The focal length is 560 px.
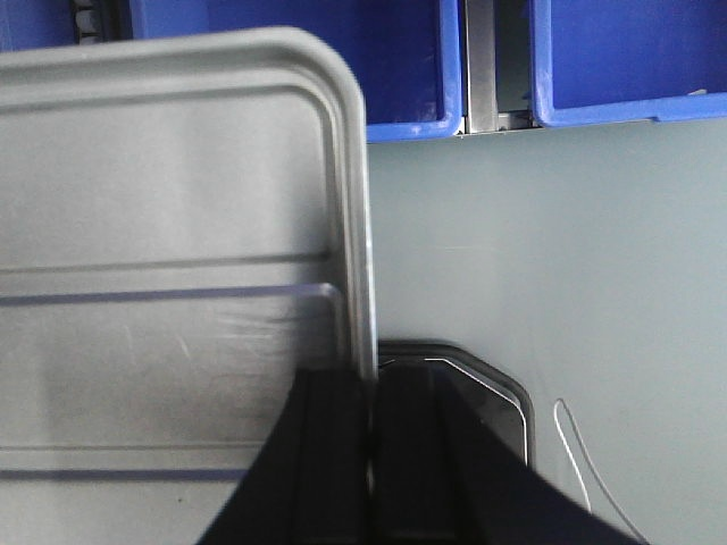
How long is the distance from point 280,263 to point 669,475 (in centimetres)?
104.9

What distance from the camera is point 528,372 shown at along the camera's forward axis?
94.7cm

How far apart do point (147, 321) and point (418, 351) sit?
0.98 m

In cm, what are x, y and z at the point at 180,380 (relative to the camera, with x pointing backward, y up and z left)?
(-12.7, -2.9, 4.1)

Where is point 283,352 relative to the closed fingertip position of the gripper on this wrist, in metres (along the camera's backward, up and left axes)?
(-0.004, 0.008, 0.018)

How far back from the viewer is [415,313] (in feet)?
3.56

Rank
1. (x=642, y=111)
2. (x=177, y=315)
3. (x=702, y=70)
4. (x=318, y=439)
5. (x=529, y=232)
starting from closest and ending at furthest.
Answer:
(x=318, y=439), (x=177, y=315), (x=642, y=111), (x=702, y=70), (x=529, y=232)

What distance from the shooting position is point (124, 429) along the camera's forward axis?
0.13 m

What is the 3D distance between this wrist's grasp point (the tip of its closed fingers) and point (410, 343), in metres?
1.00

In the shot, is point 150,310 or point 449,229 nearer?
point 150,310

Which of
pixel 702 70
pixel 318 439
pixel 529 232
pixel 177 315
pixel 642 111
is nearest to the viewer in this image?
pixel 318 439

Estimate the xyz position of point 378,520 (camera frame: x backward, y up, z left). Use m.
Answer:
(-0.083, -0.039, -0.002)

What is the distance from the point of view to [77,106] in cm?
13.3

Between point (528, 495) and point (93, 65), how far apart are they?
0.12m

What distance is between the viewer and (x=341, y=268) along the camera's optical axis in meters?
0.12

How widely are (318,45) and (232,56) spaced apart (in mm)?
19

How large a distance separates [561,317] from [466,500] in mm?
882

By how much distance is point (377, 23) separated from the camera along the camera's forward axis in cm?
74.9

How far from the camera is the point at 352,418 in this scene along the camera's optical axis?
0.08 metres

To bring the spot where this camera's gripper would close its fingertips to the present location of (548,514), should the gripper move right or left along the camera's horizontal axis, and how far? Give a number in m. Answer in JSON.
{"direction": "right", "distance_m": 0.023}

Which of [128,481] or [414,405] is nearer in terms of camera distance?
[414,405]

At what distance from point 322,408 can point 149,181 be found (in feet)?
0.24

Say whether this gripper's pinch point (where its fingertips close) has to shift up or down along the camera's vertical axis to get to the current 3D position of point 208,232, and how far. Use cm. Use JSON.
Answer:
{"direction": "up", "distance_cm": 3.5}

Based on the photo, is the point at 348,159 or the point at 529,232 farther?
the point at 529,232

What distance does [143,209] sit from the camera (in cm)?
12.7

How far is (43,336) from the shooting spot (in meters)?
0.13

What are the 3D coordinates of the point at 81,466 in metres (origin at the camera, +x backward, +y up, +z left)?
(-0.137, -0.052, 0.068)
